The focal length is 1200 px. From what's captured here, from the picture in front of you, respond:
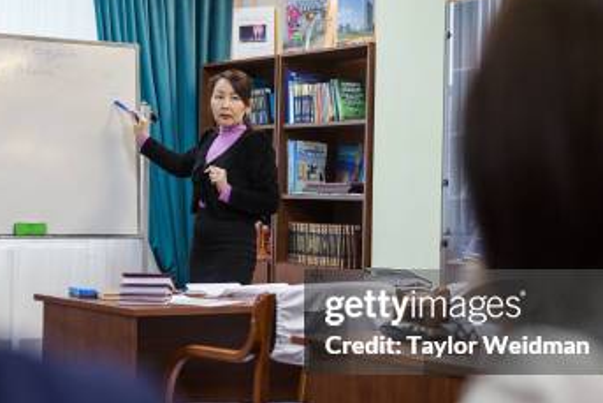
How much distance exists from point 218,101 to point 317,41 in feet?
6.10

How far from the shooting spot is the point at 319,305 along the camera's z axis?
14.1ft

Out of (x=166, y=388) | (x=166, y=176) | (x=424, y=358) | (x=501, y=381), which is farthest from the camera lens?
(x=166, y=176)

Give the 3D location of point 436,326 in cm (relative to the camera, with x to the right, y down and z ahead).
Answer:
(34, 31, 304)

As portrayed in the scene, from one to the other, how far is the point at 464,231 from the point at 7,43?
2.52 m

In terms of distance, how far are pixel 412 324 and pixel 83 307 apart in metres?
1.99

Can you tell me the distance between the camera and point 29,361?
1.87 ft

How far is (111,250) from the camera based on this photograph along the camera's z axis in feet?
22.2

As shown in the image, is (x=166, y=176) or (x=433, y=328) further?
(x=166, y=176)

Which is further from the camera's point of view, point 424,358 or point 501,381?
point 424,358

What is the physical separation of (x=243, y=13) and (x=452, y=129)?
215 cm

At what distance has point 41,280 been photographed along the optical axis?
6580 mm

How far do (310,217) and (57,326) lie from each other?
268 centimetres

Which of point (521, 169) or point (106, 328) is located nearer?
point (521, 169)

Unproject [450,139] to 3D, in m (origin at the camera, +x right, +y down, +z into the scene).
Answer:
(0.72, -0.30, 5.91)

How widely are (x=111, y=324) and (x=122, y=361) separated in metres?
0.16

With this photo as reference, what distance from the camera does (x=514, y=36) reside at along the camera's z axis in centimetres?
87

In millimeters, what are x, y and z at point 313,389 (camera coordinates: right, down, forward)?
(32, 503, 3233)

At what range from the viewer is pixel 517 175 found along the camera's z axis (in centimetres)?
85

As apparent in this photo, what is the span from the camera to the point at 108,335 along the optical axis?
465 cm

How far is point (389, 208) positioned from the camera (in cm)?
625

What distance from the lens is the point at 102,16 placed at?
742cm

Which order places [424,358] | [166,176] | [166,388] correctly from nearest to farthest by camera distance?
[424,358], [166,388], [166,176]
